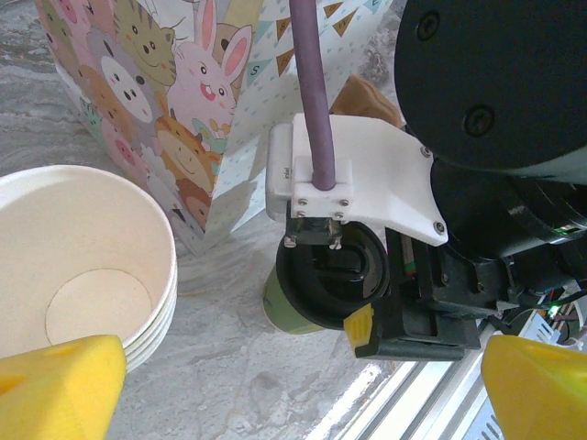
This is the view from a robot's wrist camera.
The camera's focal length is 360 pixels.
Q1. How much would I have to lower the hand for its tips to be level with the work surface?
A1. 9.5 in

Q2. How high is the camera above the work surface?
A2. 13.2 in

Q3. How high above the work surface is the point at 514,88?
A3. 12.0 in

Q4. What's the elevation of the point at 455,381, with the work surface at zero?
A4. 0.0 in

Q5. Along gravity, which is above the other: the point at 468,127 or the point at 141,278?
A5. the point at 468,127

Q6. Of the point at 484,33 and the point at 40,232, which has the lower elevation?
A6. the point at 40,232

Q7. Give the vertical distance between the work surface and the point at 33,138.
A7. 0.0 in

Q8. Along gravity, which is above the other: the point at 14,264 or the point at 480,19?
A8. the point at 480,19

